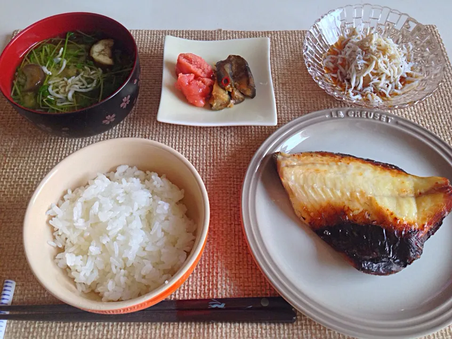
[request] how far between the white steamed rice at (122, 232) and the glass bowl at (384, 28)
No need to be exact. Tell me briefly.
[reply] Roughly 31 cm.
[request] What is the longest dimension of the grated daikon with whitebait? No need to be exact. Tell me briefly.
[reply] About 9 cm, I think.
[request] i wonder if the rice bowl at (79, 179) is wider than 9.1 cm
[reply] Yes.
[request] To grasp the stir-fried eggplant piece at (236, 75), what opening width is needed? No need to be exact. Tell me briefly.
[reply] Around 3 cm, I'd say.
[request] What distance separates the rice bowl at (79, 179) from the camera? No need to be exact. Tell me briefly.
[reply] About 33 cm from the camera.
[request] Determine the physical width of the glass bowl at (384, 28). No need to be exact. Tell me briefly.
[reply] roughly 13 cm
